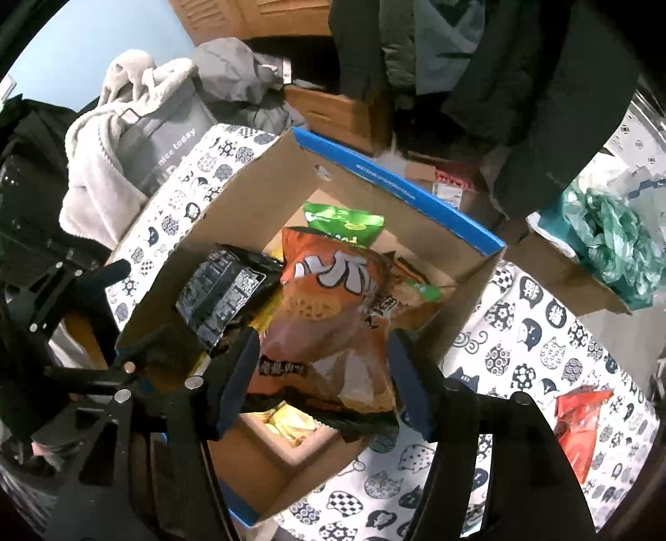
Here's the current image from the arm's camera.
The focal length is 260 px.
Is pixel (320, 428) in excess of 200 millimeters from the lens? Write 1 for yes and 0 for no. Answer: 1
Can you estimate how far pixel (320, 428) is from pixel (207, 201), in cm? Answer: approx 36.2 centimeters
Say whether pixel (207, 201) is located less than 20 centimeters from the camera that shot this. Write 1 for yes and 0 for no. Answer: 0
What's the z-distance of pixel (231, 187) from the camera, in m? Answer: Approximately 0.228 meters.
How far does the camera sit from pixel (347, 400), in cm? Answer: 12.2 centimeters from the camera.
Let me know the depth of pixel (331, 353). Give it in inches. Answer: That's 4.9 inches.
